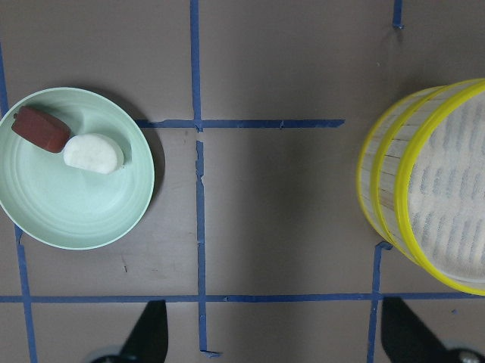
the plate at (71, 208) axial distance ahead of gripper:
30 cm
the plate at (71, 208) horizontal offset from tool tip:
Left by 24 cm
